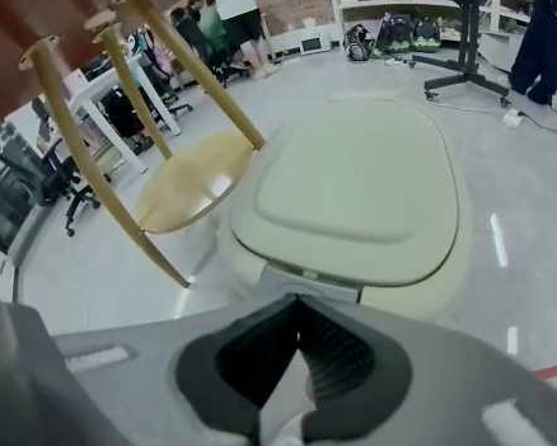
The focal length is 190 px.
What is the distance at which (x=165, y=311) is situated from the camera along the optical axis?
61.5 centimetres

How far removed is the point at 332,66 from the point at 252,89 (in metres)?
0.86

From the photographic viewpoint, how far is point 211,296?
23.51 inches

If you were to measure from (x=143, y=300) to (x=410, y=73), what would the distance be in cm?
216.8

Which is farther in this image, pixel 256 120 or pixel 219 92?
pixel 256 120

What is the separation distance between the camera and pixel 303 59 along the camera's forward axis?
2007 millimetres

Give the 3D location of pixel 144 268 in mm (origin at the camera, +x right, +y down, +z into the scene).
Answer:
(-584, 208, 760)

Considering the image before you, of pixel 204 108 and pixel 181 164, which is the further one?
pixel 204 108

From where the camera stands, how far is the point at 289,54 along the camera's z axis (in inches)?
96.00

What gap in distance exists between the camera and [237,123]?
412 millimetres

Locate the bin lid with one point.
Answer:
(350, 187)

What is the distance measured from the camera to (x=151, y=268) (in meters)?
0.74

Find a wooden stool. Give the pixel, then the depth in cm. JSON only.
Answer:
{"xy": [183, 179], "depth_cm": 48.6}

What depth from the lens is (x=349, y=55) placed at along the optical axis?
1.43m

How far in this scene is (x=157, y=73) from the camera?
145.4 centimetres

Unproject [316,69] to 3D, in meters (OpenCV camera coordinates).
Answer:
(0.358, -1.572, 1.582)

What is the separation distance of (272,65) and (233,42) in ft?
1.83

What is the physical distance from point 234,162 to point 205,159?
117mm

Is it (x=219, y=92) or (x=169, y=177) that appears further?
(x=169, y=177)
